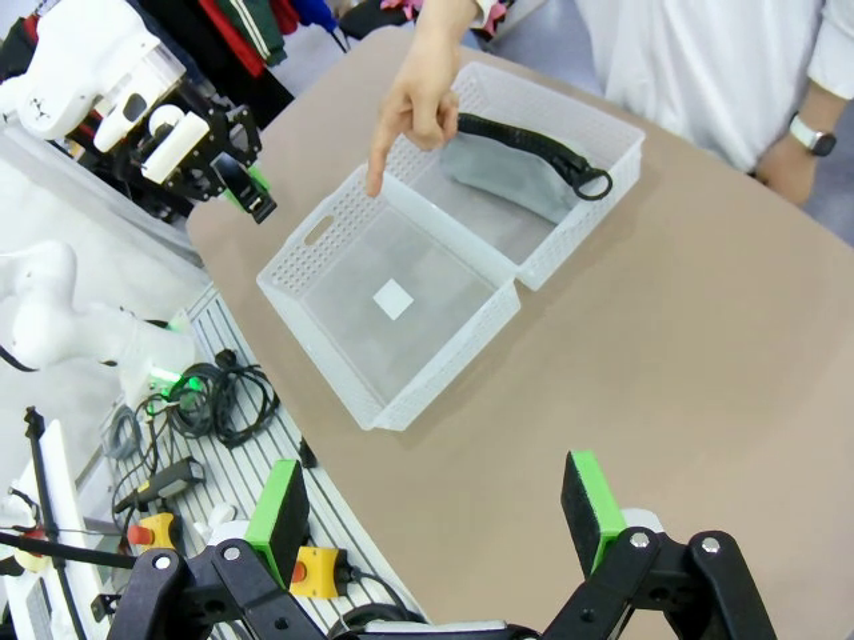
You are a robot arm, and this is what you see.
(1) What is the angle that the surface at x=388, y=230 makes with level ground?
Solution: 2°.
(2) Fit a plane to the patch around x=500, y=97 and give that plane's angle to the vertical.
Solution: 12°.
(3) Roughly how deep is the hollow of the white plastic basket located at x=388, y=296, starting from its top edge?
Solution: 7.2 centimeters.
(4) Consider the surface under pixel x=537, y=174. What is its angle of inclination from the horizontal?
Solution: 63°.
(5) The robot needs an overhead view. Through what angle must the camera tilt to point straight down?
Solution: 34°.
